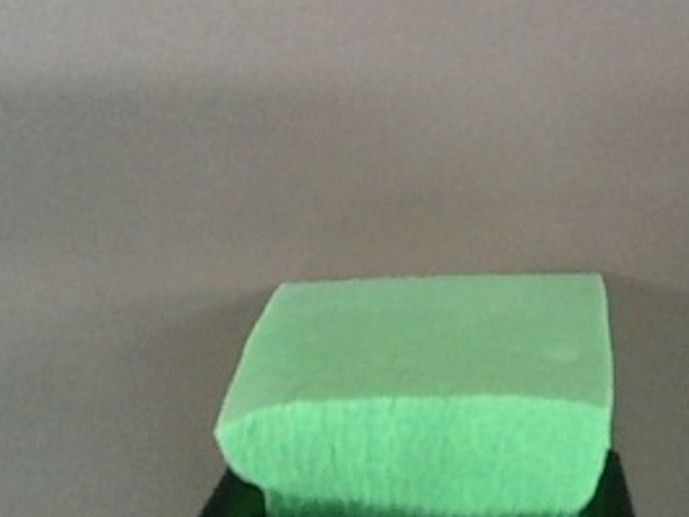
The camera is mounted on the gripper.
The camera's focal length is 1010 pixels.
1. what depth is the point at (61, 190) at
193 mm
2. dist the point at (625, 380) to the point at (568, 255)?
27 mm
3. At what distance from the camera does the point at (625, 380) appear?
189 mm
